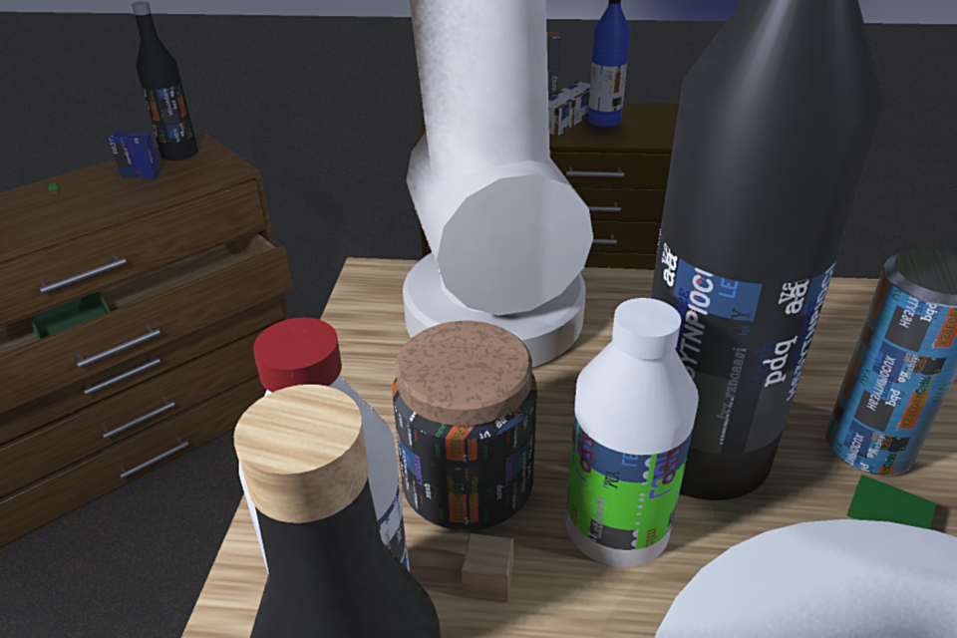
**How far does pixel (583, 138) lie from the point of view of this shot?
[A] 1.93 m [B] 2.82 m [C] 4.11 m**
A

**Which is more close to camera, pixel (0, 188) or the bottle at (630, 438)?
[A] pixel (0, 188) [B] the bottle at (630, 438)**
B

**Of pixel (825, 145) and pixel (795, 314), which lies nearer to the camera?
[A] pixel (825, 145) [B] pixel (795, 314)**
A

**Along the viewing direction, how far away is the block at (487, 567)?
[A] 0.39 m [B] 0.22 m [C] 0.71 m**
A

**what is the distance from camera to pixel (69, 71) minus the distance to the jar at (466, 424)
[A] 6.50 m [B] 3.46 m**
B

